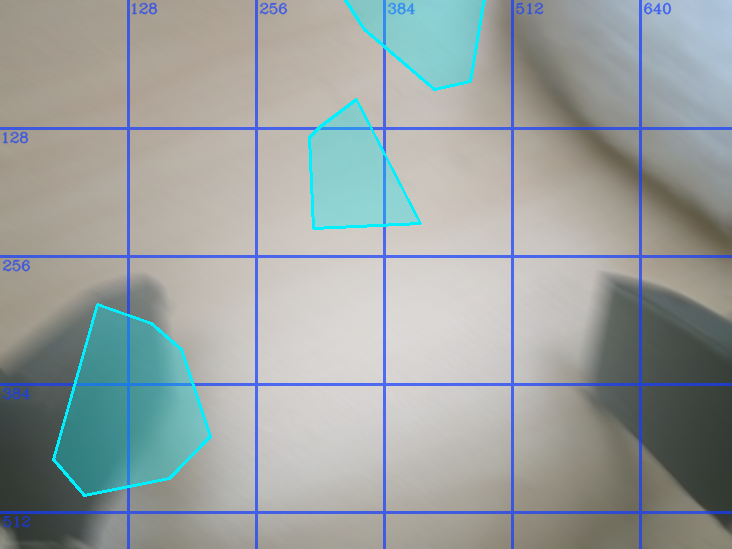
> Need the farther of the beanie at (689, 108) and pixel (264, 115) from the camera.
Pixel (264, 115) is more distant.
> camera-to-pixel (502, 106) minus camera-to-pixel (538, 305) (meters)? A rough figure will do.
by 0.03 m
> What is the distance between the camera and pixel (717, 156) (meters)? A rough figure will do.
The camera is 0.11 m from pixel (717, 156).
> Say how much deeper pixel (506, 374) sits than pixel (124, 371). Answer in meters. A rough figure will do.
Approximately 0.03 m.
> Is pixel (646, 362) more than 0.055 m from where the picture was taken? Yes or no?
yes
